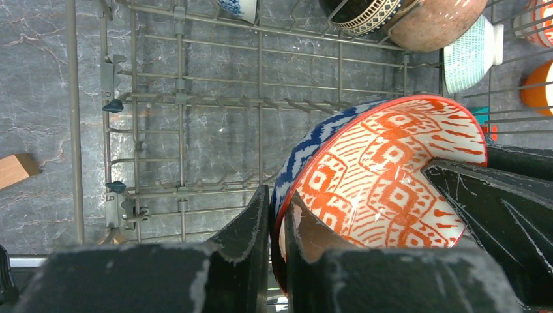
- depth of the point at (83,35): 0.293 m.
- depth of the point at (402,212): 0.186 m.
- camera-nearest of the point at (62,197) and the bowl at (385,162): The bowl at (385,162).
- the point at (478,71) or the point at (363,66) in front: The point at (478,71).
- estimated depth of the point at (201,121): 0.342 m.
